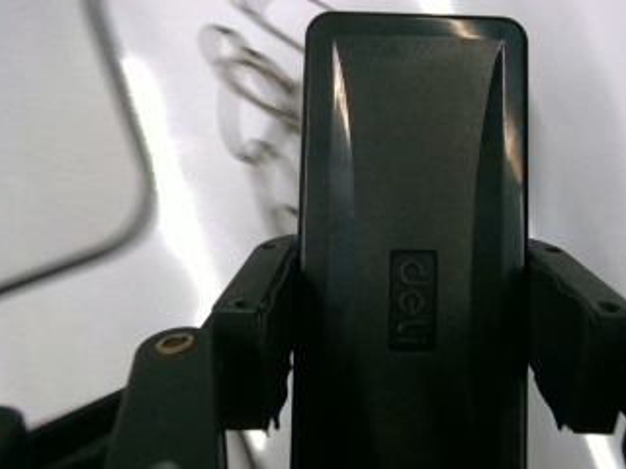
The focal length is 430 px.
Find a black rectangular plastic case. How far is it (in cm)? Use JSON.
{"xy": [409, 391], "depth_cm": 7.7}
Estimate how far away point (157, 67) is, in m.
0.119
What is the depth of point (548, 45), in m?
0.123
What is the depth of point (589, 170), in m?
0.121
